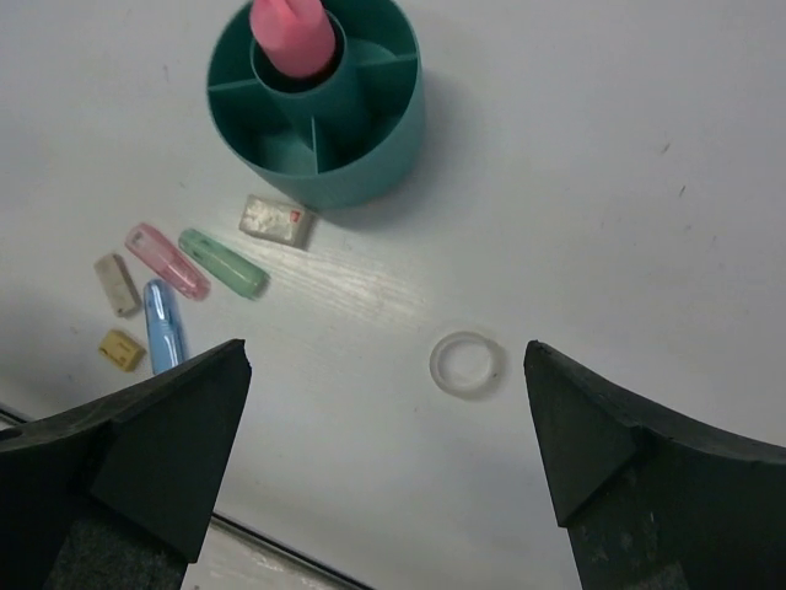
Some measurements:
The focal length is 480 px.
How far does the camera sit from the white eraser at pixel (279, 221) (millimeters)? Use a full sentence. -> Measured from the camera, the white eraser at pixel (279, 221) is 393 millimeters away.
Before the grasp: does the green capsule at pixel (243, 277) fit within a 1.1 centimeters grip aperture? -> No.
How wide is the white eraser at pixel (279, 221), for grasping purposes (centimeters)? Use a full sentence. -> Side to side, the width of the white eraser at pixel (279, 221) is about 3.2 centimeters.
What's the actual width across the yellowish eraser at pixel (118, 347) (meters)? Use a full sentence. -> The estimated width of the yellowish eraser at pixel (118, 347) is 0.024 meters.
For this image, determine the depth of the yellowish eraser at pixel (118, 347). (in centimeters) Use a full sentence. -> The yellowish eraser at pixel (118, 347) sits 40.2 centimeters from the camera.
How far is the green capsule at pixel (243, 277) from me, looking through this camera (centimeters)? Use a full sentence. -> Looking through the camera, the green capsule at pixel (243, 277) is about 39.4 centimeters away.
